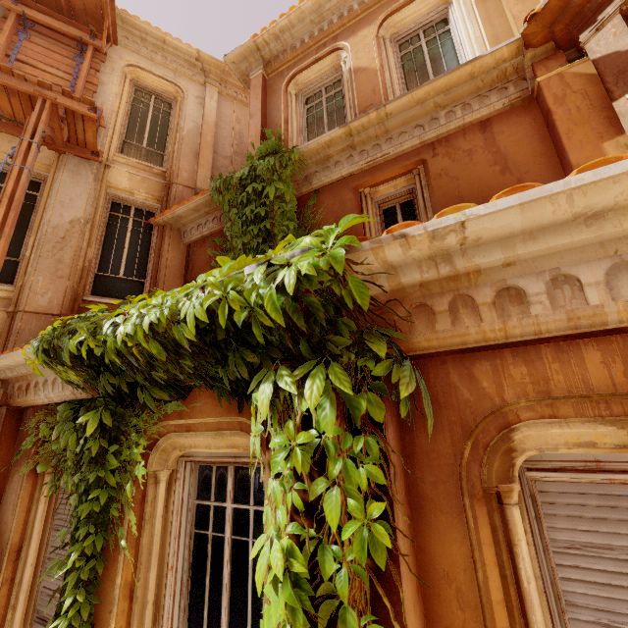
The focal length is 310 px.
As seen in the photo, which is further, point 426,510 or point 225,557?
point 225,557

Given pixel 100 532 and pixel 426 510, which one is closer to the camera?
pixel 426 510

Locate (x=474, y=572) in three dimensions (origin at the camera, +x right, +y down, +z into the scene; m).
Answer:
(0.83, 1.34, 1.63)

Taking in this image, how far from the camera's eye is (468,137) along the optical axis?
192 inches

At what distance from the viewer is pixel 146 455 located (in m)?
3.10

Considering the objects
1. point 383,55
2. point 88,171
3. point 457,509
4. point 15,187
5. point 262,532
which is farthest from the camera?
point 88,171

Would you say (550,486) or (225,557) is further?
(225,557)

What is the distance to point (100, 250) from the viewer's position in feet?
23.3

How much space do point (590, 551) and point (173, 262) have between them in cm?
793

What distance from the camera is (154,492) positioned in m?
3.07

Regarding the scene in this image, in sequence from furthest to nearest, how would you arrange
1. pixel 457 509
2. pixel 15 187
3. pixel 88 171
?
pixel 88 171 → pixel 15 187 → pixel 457 509

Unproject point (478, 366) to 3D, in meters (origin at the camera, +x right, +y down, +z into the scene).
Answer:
(0.98, 0.31, 1.88)

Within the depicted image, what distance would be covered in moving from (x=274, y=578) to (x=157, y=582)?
203 centimetres

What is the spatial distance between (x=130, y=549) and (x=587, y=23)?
7655 millimetres

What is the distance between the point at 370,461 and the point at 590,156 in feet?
14.8

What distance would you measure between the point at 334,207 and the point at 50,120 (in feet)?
18.7

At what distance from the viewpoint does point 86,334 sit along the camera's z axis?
2812mm

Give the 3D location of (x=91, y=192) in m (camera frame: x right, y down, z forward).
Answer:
(-4.95, -2.70, 7.00)

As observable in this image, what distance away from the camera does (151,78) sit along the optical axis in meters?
8.87

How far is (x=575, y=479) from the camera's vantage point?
5.65ft

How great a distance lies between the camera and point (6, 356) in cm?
380

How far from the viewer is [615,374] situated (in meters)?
1.57

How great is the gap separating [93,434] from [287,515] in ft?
8.85
